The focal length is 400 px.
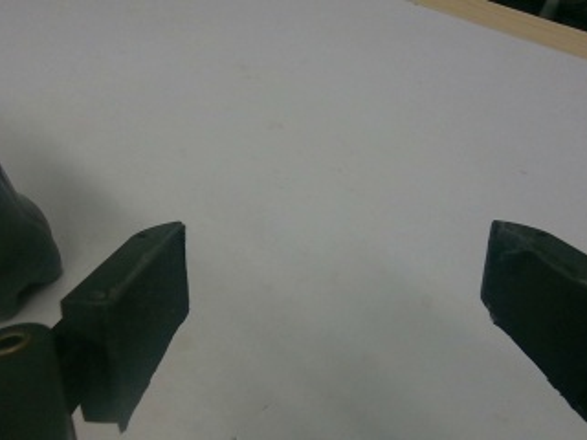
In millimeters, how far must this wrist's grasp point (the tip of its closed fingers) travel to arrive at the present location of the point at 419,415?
105

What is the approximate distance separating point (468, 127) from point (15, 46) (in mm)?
372

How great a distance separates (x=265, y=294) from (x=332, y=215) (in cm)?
6.2

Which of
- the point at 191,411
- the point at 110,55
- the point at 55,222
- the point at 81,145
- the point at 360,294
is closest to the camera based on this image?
the point at 191,411

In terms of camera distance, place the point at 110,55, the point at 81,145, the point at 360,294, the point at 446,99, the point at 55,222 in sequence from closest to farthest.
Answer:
1. the point at 360,294
2. the point at 55,222
3. the point at 81,145
4. the point at 446,99
5. the point at 110,55

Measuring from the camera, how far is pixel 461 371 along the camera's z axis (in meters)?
0.179

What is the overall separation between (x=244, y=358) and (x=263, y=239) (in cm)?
6.6

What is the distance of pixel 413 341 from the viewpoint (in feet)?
0.614

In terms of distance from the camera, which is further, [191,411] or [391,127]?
[391,127]

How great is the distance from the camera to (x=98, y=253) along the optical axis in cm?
21.8

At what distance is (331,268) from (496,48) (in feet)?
0.844

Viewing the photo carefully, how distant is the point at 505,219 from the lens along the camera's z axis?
0.745ft

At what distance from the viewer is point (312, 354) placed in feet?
0.605

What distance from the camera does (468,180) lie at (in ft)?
0.803

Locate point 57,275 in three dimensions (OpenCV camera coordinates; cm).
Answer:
(-12.2, 2.9, 20.7)

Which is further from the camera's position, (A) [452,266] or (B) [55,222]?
(B) [55,222]

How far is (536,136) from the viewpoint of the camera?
0.875ft

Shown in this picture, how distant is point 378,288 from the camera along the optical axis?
0.204 meters

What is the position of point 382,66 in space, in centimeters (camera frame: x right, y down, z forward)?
(7.1, -12.2, 31.7)

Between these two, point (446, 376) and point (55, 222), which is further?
point (55, 222)

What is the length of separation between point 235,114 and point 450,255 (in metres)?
0.173

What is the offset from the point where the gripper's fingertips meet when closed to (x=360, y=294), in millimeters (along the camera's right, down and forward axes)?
(24, 31, 90)

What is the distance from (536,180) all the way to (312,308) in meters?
0.163

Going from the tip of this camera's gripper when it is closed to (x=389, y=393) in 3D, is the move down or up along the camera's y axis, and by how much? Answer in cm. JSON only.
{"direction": "down", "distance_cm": 7.0}

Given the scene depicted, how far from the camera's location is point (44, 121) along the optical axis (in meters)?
0.282

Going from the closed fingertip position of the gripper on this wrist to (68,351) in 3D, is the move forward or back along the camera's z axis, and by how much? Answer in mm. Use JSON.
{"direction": "back", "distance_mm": 47}

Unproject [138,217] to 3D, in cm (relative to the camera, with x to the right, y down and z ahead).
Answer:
(-9.0, -0.2, 23.2)
